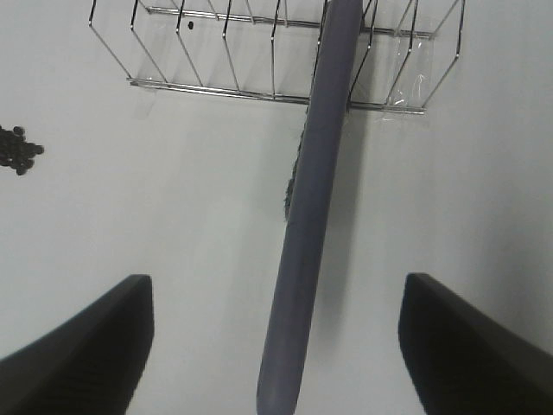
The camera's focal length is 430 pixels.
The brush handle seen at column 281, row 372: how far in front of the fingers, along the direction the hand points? 12 cm
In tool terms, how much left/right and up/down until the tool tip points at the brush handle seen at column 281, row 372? 1 cm right, 13 cm down
